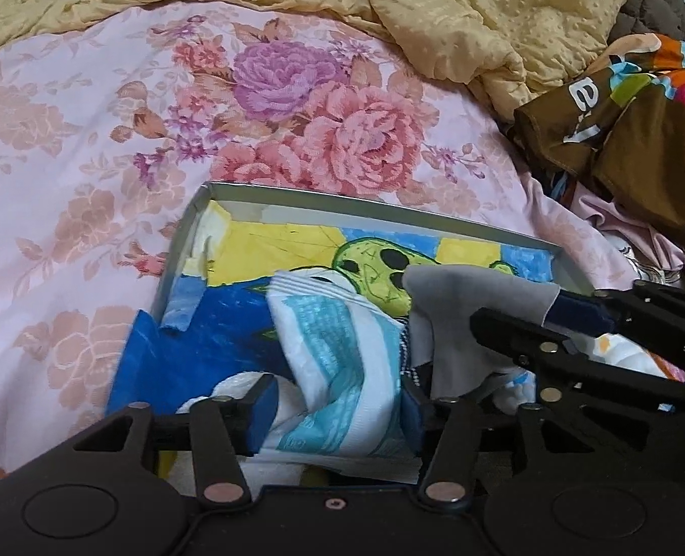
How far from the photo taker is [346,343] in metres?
0.135

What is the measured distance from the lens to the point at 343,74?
391mm

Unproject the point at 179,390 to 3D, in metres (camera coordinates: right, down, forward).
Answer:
(-0.075, 0.051, 0.158)

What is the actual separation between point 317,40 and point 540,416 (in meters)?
0.452

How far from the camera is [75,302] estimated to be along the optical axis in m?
0.160

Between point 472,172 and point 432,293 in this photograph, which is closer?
point 432,293

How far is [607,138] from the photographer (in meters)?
0.390

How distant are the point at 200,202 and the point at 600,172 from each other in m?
0.451

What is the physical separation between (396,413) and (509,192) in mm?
395

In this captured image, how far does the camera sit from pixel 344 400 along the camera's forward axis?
0.400ft

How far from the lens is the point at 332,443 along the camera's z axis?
0.387ft

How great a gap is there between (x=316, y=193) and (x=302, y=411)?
20.1cm

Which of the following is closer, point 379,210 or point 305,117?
point 379,210

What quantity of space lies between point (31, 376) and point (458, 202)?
0.383 meters

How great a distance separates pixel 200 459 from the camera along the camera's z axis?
0.067 metres

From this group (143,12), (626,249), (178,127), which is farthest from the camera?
(626,249)

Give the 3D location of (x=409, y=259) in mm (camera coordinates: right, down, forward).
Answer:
(55, -15, 305)

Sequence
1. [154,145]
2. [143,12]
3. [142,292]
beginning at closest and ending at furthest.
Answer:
[142,292]
[154,145]
[143,12]

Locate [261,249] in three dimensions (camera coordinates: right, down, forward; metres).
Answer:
(-0.058, -0.021, 0.270)

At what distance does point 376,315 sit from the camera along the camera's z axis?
0.150 metres

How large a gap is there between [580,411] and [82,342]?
0.670ft

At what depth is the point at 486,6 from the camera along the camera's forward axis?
1.657ft

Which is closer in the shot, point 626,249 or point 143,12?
point 143,12
